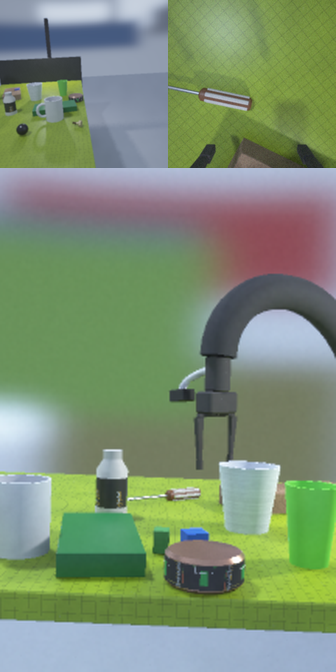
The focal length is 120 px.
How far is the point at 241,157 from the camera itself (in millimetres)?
158

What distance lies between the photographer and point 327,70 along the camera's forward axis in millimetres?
178

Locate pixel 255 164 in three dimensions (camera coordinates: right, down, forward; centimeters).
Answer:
(0.4, 10.6, 15.9)

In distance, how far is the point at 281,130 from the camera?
0.190 m

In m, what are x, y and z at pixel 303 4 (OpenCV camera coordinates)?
(0.071, -0.110, 0.167)

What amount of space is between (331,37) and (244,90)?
0.484 feet

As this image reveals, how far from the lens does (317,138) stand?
0.628 feet

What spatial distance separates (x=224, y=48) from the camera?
175 mm

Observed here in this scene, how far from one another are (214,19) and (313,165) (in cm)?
20.3

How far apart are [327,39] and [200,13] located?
0.610 ft

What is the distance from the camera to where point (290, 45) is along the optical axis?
0.571 feet

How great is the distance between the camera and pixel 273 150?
19.5 centimetres

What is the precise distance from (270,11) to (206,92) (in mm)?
144

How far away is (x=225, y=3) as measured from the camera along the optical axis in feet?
0.550

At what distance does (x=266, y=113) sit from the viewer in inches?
7.36

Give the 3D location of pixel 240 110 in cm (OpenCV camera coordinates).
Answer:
(-1.8, 4.1, 18.7)

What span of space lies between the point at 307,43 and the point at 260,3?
8.7cm
